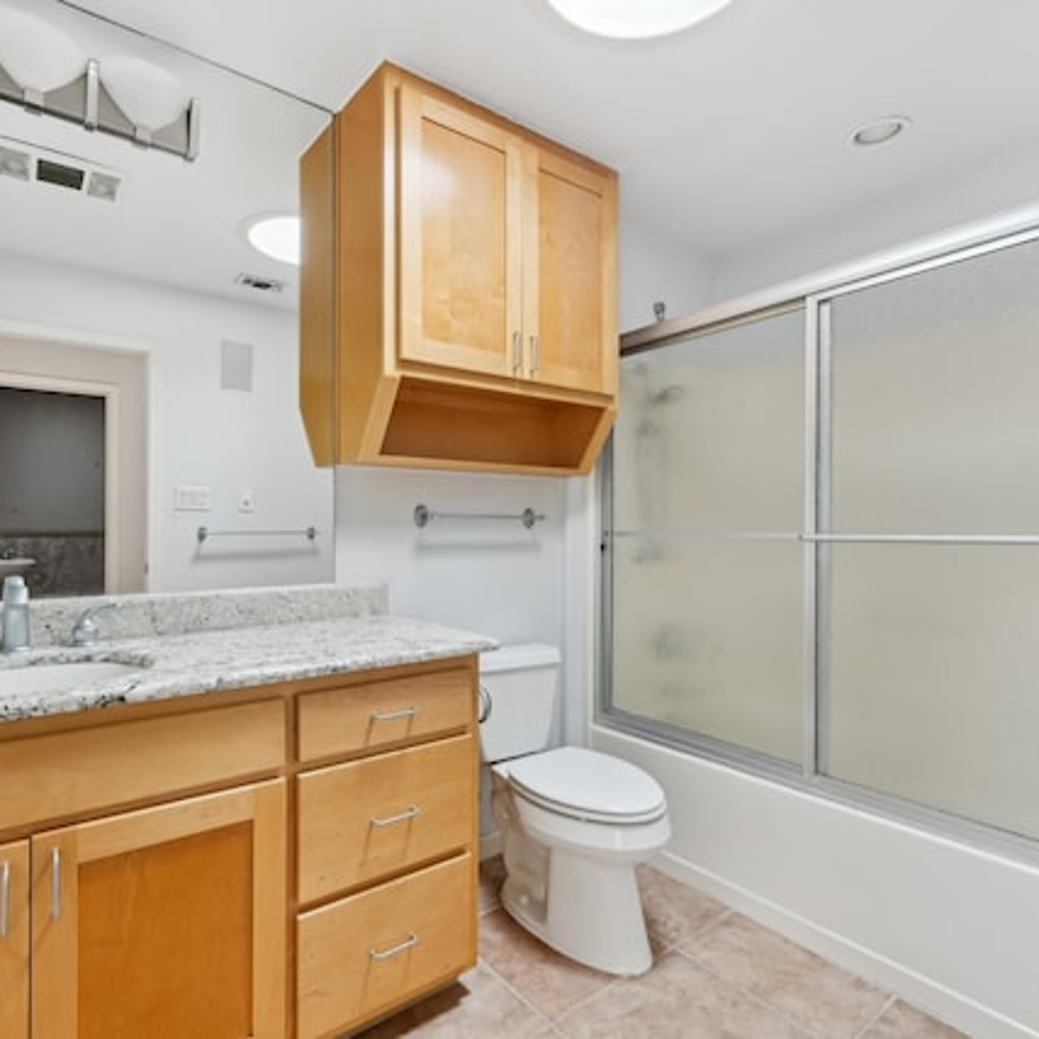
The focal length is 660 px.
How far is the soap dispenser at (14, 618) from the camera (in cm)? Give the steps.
Edges: (16, 575), (15, 652)
Physical span ≈ 15.8 cm
Span in the image = √((16 − 15)² + (652 − 575)²) = 77 px
Distance from the camera = focal length × physical span ÷ span in the image = 660 × 15.8 ÷ 77 = 135.4 cm
